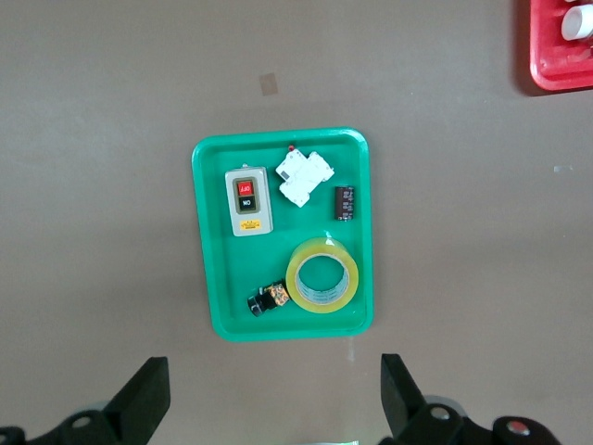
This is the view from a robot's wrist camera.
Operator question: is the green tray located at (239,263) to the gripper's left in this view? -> Yes.
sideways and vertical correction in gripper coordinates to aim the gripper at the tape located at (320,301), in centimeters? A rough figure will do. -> 4 right and 9 down
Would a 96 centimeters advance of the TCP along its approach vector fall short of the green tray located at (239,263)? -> No.
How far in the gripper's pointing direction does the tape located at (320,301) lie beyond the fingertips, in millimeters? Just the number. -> 392
